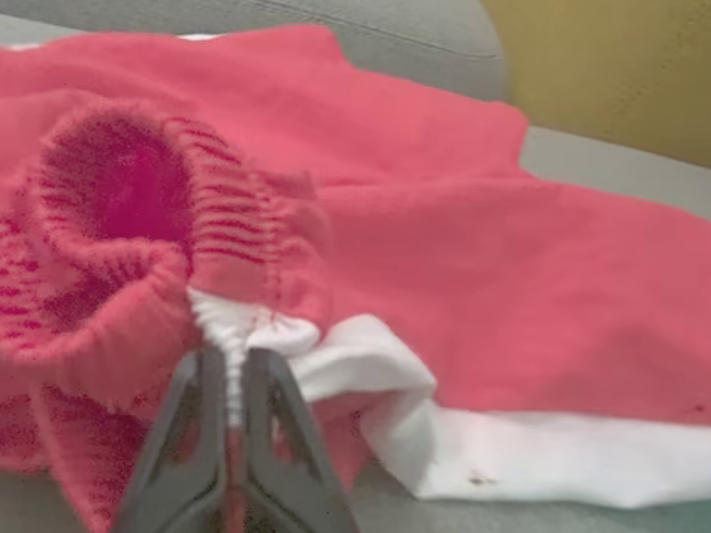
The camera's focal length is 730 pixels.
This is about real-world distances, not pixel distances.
dist the spot at pixel (486, 457) to the spot at pixel (103, 5):
0.352 meters.
the spot at pixel (142, 266) distance from lens:
0.104 meters.
the spot at pixel (300, 308) or the spot at pixel (623, 490) farther away:
The spot at pixel (623, 490).
the spot at pixel (103, 5) vs the spot at pixel (486, 457) nearer camera:
The spot at pixel (486, 457).
